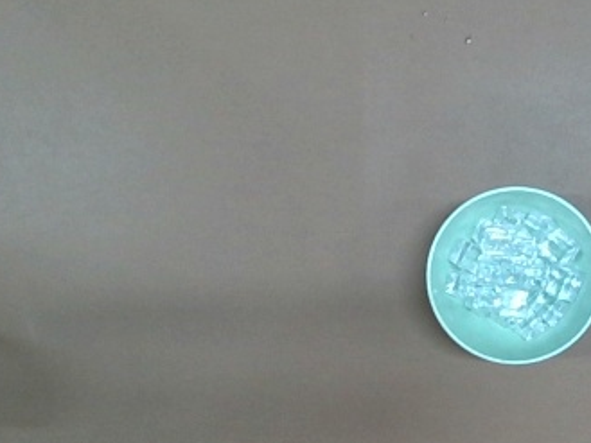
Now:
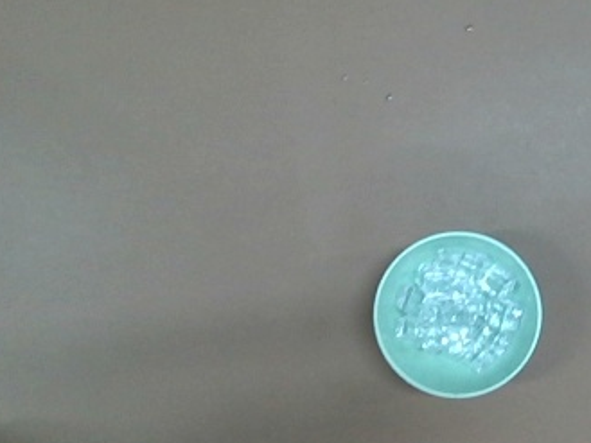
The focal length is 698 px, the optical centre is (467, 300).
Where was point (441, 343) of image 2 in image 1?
[492, 305]
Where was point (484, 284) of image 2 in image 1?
[545, 248]
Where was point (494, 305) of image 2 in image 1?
[553, 272]
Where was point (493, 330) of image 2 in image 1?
[548, 299]
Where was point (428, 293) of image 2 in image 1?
[485, 250]
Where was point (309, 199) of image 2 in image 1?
[372, 138]
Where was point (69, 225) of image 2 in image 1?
[119, 135]
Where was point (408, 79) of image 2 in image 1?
[492, 22]
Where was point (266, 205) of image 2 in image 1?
[327, 138]
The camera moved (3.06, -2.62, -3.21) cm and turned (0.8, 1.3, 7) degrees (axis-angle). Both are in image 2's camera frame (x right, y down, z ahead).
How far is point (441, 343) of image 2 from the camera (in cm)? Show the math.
Match in image 1: (492, 305)
Lens distortion: small
With the camera's turn undone = (492, 305) rotated by (-0.8, -1.3, -7) degrees = (477, 313)
Parallax in x = 477 − 441 = 36 px
Pixels from centre = 477 − 467 = 10 px
Depth = (focal length × move right − pixels from centre × move ahead) ÷ parallax = (698 × 3.06 − 10 × (-3.21)) ÷ 36 = (2135.88 − (-32.1)) ÷ 36 = 2167.98 ÷ 36 = 60.2 cm
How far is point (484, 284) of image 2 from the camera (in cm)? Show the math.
Match in image 1: (545, 248)
Lens distortion: small
With the camera's turn undone = (545, 248) rotated by (-0.8, -1.3, -7) degrees = (523, 250)
Parallax in x = 523 − 484 = 39 px
Pixels from centre = 523 − 467 = 56 px
Depth = (focal length × move right − pixels from centre × move ahead) ÷ parallax = (698 × 3.06 − 56 × (-3.21)) ÷ 39 = (2135.88 − (-179.76)) ÷ 39 = 2315.64 ÷ 39 = 59.4 cm
